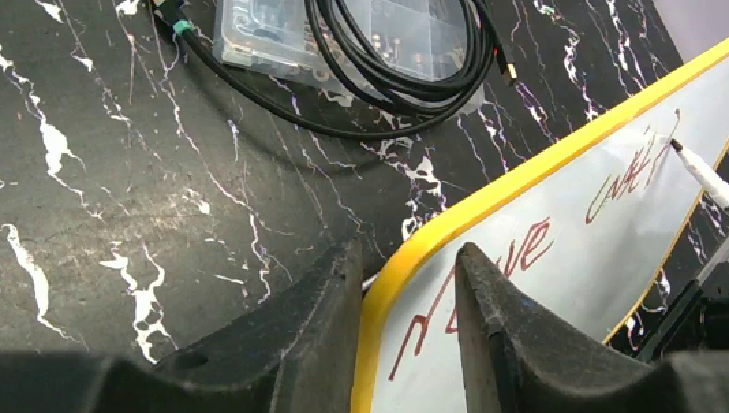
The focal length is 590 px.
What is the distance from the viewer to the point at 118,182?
33.6 cm

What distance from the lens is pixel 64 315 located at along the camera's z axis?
308mm

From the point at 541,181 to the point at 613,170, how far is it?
0.210ft

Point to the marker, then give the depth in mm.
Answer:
[714,189], 264 mm

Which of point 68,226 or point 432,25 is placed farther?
point 432,25

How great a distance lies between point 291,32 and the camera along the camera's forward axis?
37.4cm

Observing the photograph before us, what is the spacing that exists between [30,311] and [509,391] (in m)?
0.294

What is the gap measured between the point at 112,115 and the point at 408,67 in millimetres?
195

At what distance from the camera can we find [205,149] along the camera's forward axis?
36.7cm

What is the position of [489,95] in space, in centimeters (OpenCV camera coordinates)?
(11.2, -9.9, 51.5)

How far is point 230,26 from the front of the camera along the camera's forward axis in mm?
353

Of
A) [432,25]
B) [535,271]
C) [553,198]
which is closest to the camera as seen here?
[553,198]

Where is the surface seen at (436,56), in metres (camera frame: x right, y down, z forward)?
(0.054, -0.111, 0.433)

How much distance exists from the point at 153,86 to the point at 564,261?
0.848 feet

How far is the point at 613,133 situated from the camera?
0.200m

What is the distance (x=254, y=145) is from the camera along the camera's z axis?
0.384 metres

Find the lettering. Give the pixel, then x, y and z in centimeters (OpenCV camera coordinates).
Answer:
(531, 245), at (5.7, 1.3, 19.6)

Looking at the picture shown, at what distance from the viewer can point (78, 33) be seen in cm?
34.4

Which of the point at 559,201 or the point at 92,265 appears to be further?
the point at 92,265
